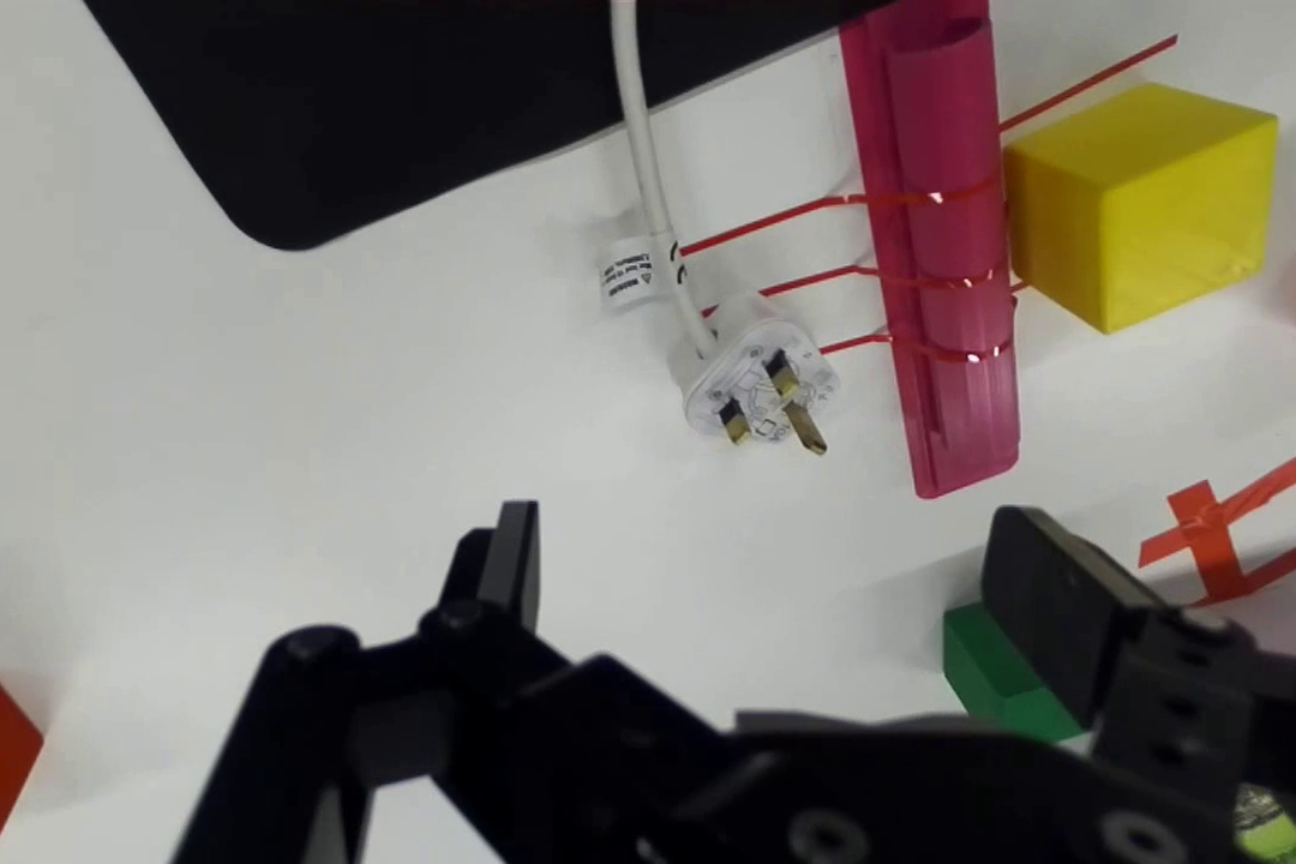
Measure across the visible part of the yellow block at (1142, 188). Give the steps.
Actual span: about 6.7 cm
Endpoints: (1106, 100), (1189, 300)
Span in the image = sqrt((1189 - 1106)^2 + (300 - 100)^2) = 217 px
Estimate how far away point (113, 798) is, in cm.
36.8
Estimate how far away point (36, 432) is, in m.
0.27
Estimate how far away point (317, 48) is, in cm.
21.7
